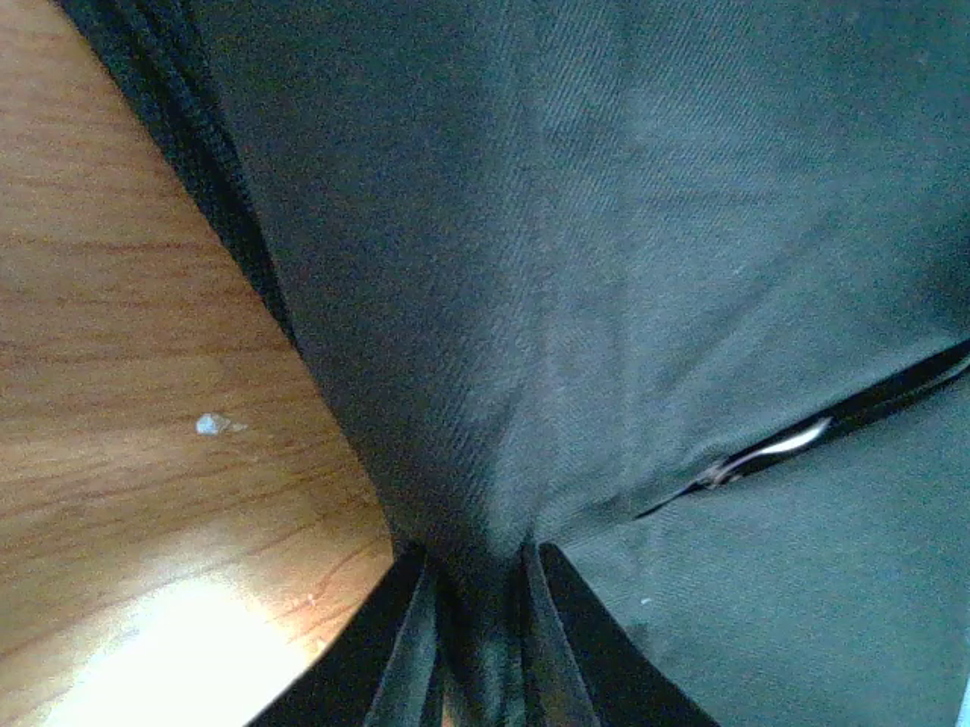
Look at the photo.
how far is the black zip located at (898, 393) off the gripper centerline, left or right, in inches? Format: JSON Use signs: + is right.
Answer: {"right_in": 6}
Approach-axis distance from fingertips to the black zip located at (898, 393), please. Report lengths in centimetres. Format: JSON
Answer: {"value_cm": 11}
